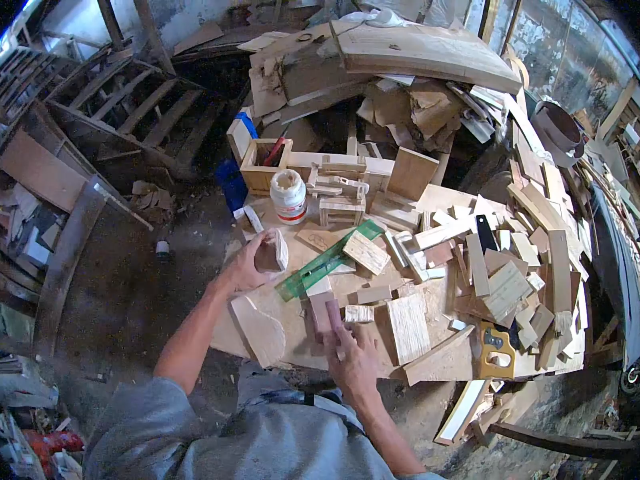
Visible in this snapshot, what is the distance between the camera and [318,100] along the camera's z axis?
0.83 meters

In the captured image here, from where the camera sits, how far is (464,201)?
2.046ft

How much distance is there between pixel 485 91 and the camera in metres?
0.62

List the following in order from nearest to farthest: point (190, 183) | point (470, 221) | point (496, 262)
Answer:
point (496, 262)
point (470, 221)
point (190, 183)

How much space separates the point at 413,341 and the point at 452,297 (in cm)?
14.9

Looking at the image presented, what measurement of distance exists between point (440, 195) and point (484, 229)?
163 mm

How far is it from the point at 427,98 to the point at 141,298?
6.239 feet

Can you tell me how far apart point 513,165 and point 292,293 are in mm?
884

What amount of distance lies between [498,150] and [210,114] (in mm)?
2130

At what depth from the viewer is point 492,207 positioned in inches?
24.00

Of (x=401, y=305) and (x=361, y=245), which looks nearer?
(x=401, y=305)

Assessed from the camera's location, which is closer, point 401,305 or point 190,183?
point 401,305

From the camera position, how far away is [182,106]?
1703 mm

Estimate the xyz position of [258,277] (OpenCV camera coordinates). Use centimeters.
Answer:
(-12.5, 7.5, 48.5)

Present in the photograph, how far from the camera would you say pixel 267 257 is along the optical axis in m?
0.56

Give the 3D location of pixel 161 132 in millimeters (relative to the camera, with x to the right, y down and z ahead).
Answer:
(-1339, -921, 1620)

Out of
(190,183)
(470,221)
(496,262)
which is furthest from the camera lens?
(190,183)

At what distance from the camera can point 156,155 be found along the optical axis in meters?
1.59

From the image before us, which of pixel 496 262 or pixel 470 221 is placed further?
pixel 470 221

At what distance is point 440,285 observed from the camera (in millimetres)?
527

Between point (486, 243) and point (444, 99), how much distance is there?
22.83 inches

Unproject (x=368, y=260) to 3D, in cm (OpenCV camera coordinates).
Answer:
(10.6, 4.4, 53.1)

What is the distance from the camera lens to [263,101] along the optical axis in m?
0.98
